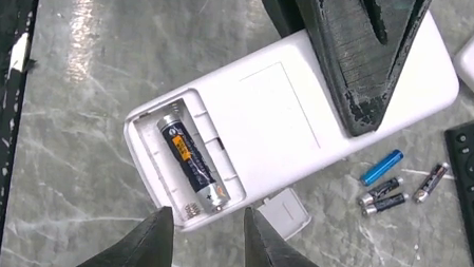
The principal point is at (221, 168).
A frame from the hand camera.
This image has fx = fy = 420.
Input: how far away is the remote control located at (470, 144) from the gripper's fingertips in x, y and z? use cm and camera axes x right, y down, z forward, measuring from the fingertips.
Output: (23.1, -4.1, 22.4)
